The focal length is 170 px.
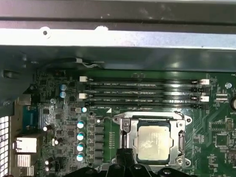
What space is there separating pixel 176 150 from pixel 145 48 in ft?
0.599

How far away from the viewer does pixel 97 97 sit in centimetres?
21.6

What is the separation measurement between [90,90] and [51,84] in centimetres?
5.3

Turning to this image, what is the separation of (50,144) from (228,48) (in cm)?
21.7

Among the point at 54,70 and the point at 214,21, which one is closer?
the point at 214,21

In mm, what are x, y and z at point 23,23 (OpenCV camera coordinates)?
(-39, -27, 68)

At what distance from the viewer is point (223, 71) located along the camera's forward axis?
21.5 cm

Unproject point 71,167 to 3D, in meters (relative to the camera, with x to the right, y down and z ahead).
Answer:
(-0.060, 0.104, 0.215)

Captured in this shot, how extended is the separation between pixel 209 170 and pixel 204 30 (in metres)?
0.219

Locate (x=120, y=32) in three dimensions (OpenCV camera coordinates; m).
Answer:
(0.001, -0.023, 0.069)

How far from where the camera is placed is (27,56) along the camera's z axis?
0.473ft

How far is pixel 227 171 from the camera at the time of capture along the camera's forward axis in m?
0.222

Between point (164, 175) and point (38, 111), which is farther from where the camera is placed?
point (38, 111)

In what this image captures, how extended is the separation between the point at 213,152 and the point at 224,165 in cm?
2.3

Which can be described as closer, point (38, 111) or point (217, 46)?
point (217, 46)

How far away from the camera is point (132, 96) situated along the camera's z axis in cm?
21.8

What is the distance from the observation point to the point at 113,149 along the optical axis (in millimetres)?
218

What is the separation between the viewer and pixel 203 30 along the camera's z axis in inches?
2.74

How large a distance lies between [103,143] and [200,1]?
0.620 feet

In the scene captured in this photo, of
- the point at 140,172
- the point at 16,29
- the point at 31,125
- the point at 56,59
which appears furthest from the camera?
the point at 31,125

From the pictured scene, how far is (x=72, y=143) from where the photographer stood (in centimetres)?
21.6

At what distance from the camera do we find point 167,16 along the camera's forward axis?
6.8cm

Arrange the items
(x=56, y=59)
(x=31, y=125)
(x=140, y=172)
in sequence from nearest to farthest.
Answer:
(x=140, y=172) < (x=56, y=59) < (x=31, y=125)
